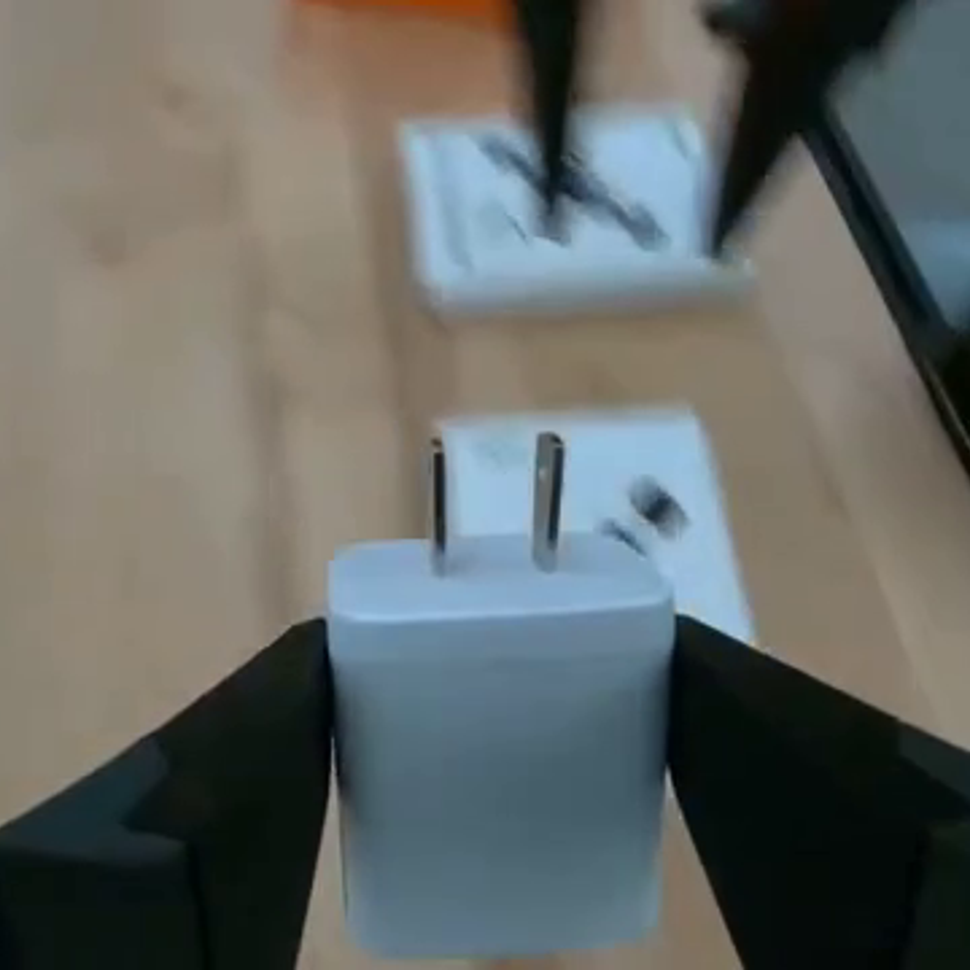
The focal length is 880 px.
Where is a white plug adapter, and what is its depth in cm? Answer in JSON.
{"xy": [497, 631], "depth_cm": 9.2}
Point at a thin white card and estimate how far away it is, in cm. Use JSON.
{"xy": [642, 456], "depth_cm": 27.0}
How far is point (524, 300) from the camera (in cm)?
31.1
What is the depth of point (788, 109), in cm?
17.6
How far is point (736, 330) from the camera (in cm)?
31.2
